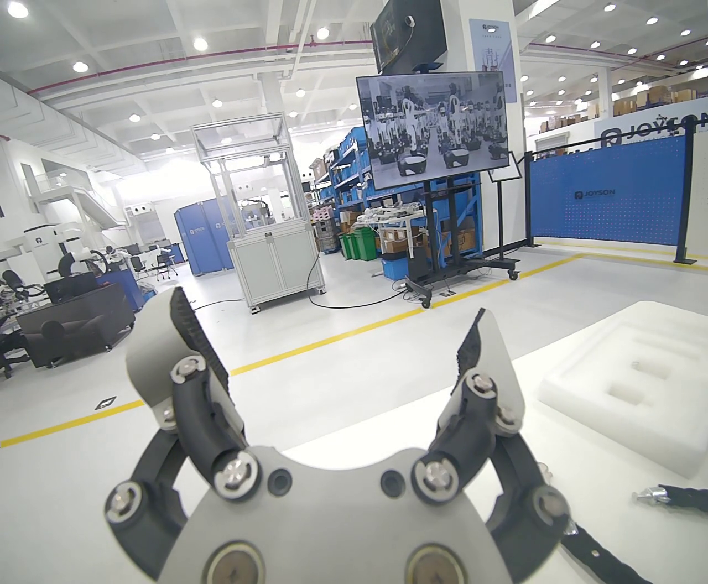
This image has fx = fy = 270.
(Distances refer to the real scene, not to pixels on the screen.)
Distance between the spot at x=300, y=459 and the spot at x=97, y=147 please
~8.55 m

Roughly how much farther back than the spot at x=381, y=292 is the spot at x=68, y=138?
~2.13 m

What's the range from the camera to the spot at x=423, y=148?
~2.16 m

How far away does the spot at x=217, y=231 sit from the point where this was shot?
~6.63 m

